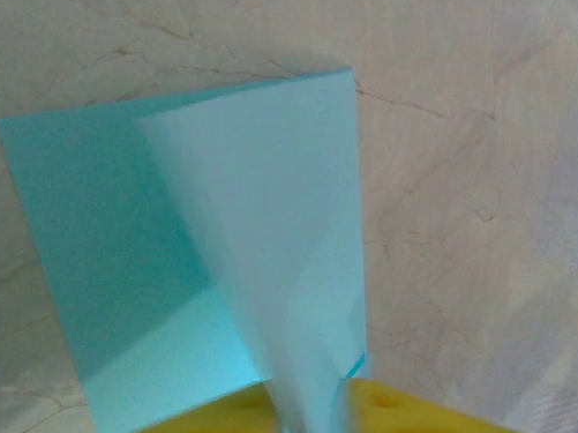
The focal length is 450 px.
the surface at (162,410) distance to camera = 12 cm
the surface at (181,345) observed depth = 12 cm
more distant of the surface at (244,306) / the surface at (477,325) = the surface at (477,325)
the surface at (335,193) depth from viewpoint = 15 cm
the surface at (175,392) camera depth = 12 cm
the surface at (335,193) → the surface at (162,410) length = 8 cm
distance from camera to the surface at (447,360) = 24 cm
